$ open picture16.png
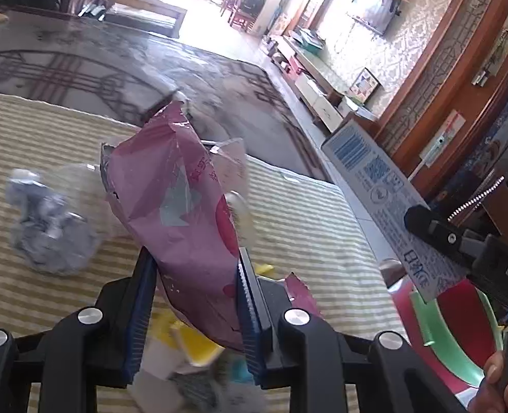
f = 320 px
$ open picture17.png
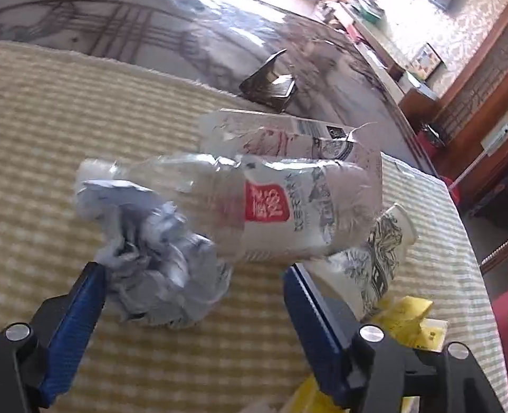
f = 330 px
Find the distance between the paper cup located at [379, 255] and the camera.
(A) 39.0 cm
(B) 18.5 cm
B
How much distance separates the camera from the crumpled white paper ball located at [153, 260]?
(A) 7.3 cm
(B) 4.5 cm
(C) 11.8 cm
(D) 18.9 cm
C
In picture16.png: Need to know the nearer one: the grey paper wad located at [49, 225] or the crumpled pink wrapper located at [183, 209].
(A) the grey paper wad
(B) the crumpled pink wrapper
B
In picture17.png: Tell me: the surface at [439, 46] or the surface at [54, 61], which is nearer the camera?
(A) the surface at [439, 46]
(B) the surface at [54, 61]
B
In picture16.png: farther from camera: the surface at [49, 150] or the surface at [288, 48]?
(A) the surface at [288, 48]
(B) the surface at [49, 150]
A
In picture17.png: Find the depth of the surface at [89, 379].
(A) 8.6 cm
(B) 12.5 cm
B
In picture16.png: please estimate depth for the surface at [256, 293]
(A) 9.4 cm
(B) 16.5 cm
A
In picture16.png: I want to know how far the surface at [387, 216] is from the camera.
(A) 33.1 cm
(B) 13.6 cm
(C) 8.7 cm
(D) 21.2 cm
D
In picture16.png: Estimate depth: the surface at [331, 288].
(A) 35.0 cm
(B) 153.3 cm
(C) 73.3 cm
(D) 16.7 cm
A
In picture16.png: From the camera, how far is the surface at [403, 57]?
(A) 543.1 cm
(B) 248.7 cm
B
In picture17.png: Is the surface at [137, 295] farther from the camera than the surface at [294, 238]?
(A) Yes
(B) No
B
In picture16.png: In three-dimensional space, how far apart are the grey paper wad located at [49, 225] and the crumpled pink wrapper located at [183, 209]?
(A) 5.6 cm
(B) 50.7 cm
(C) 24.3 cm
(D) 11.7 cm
D
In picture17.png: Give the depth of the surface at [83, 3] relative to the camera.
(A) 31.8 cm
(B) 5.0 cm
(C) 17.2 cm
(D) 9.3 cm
A
